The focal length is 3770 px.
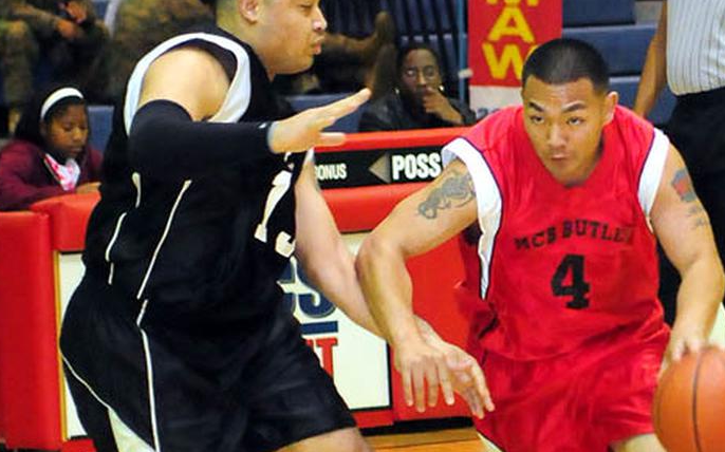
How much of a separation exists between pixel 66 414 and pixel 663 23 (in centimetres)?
277

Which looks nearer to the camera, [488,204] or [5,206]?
[488,204]

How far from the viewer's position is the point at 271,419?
29.4 feet

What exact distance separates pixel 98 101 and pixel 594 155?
13146 mm

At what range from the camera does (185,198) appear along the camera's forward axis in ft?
28.4

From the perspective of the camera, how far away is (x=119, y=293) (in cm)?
899

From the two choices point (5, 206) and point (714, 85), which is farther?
point (5, 206)

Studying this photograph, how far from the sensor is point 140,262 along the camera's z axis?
8.80m

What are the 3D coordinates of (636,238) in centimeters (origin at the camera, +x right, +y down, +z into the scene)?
(69, 3, 943)

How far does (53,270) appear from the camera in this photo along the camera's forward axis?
1447 centimetres

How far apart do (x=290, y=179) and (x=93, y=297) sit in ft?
1.87

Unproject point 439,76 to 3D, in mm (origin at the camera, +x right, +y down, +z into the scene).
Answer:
(388, -757, 19076)

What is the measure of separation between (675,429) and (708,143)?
4.91 meters

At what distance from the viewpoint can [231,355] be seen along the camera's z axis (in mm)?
8965

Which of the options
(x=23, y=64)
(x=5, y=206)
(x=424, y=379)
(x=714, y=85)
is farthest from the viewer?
(x=23, y=64)

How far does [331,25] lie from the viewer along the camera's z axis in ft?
80.9

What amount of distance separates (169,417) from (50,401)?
19.1 feet

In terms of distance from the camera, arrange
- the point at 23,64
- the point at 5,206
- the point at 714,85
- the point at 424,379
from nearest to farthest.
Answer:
the point at 424,379 → the point at 714,85 → the point at 5,206 → the point at 23,64

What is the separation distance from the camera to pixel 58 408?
14.6 m

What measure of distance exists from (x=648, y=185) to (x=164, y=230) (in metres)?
1.34

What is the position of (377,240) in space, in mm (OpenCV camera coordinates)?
(37, 35, 9192)

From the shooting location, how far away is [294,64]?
9029 millimetres

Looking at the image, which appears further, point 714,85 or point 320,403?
point 714,85
